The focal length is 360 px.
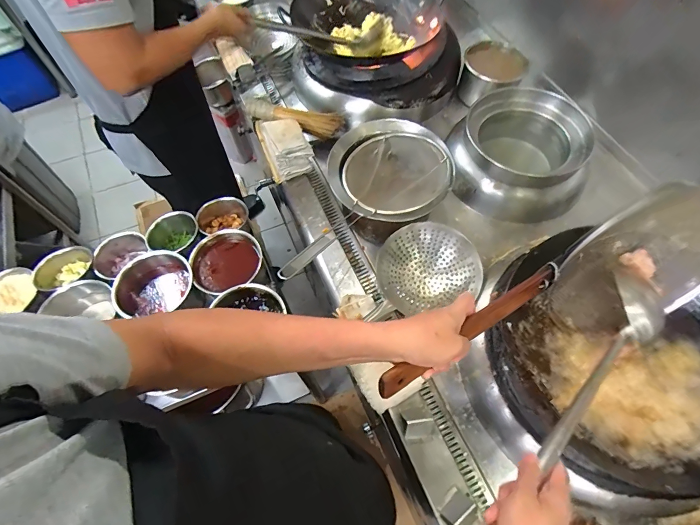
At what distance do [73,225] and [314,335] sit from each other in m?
1.71

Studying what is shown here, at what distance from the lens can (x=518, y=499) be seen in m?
0.40

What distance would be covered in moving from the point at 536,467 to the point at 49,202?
1965mm

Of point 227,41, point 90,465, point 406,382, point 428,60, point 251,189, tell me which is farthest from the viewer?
point 251,189

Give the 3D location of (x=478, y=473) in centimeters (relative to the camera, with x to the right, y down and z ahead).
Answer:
(24.9, 40.8, 70.6)

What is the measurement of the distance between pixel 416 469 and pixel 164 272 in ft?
2.19

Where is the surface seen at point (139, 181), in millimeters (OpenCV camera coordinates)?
(-1057, -405, 1831)

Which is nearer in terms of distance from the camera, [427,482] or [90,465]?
[90,465]

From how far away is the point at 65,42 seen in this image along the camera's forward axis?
2.240ft

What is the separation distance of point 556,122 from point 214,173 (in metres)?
1.05

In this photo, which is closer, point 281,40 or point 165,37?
point 165,37

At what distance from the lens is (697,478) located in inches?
21.25

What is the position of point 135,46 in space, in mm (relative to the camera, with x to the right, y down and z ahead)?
(-395, -396, 669)

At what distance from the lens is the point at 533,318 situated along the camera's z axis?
67.4 centimetres

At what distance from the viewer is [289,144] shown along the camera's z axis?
0.94m

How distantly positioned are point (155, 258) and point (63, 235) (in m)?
1.05

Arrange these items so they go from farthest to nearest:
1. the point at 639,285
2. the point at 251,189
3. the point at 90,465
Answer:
the point at 251,189 > the point at 639,285 > the point at 90,465

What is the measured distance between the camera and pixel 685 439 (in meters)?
0.57

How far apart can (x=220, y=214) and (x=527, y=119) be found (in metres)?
0.82

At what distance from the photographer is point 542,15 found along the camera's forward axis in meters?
1.01

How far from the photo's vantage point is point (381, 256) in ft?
2.75

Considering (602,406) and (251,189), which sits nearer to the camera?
(602,406)

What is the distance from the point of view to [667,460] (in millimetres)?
558
